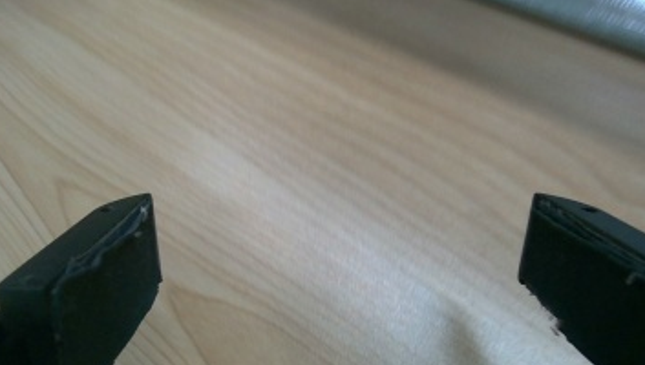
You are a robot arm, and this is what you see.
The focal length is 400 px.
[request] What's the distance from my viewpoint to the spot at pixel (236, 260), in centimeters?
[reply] 13.9 cm
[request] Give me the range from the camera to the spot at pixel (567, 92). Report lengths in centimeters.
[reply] 17.4 cm
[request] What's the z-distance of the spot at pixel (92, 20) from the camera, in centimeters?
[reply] 21.9 cm
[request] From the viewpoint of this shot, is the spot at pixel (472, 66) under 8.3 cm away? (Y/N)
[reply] N
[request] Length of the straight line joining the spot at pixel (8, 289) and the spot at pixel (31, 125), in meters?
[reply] 0.163 m
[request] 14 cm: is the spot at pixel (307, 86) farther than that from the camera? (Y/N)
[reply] Y
